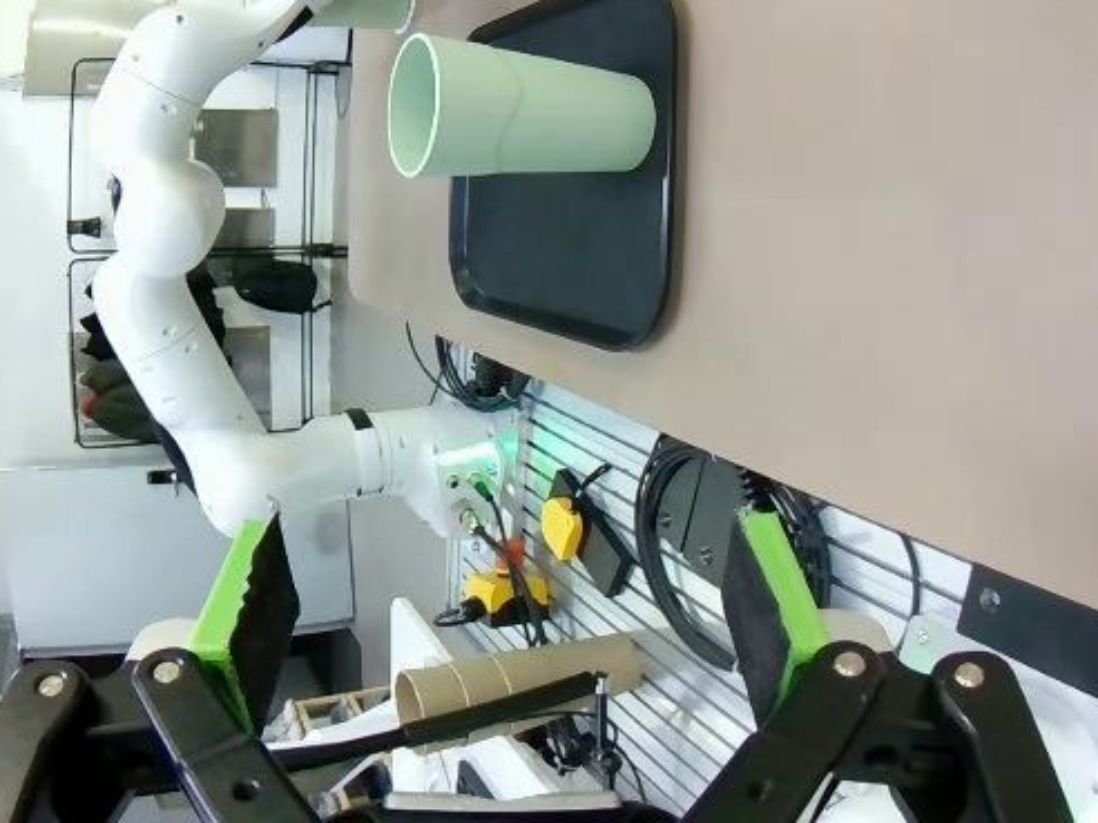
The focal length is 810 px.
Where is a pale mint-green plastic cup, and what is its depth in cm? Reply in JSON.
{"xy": [476, 110], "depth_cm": 44.8}
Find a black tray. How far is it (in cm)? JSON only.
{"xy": [556, 253], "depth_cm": 63.8}
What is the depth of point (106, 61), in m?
3.862
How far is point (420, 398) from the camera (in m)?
3.325
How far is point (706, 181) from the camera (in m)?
0.475
